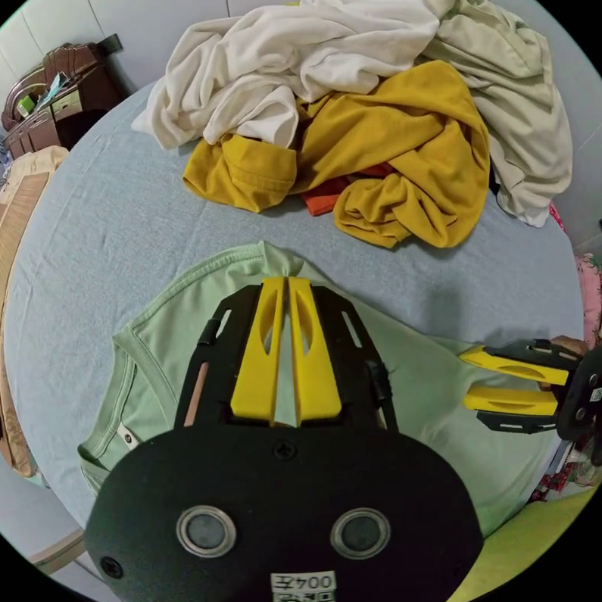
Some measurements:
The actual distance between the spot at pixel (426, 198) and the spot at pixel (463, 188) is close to 5.0 cm.
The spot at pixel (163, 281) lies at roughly 19.9 cm from the camera.
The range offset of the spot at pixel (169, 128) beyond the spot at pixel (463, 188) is 2.4 cm.
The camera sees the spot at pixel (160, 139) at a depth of 18.1 cm.
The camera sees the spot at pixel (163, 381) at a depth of 18.0 cm.
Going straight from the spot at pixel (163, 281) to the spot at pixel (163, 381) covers 10.5 cm.
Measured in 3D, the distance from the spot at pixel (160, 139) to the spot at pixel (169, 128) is 1.9 cm.
